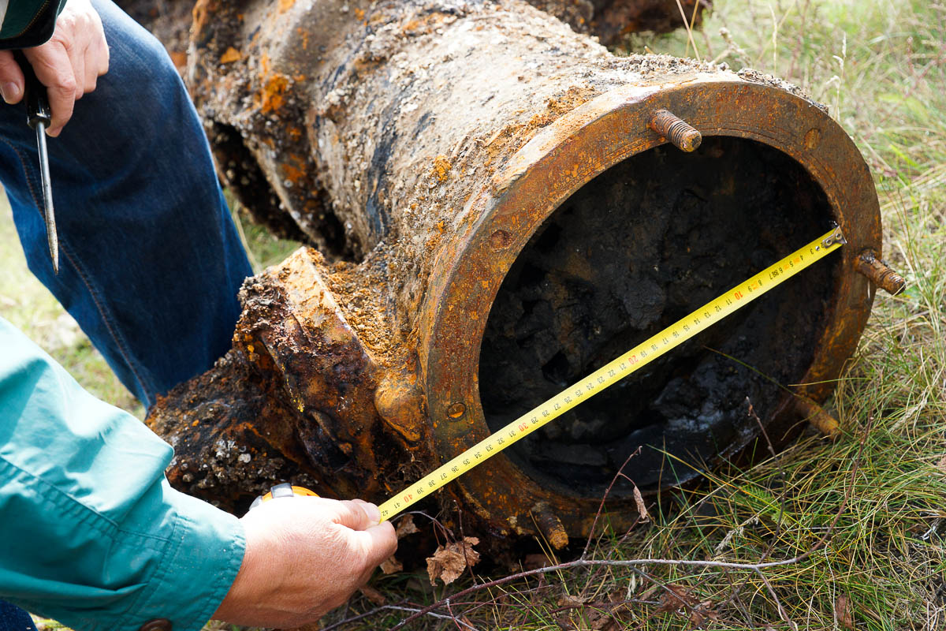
Question: What would you say the width of the dark pipe opening at column 646, row 289 is?
Answer: 30.0 centimeters

Question: Checking: how far is the dark pipe opening at column 646, row 289 from my camera right now?
Answer: 76.0 centimeters

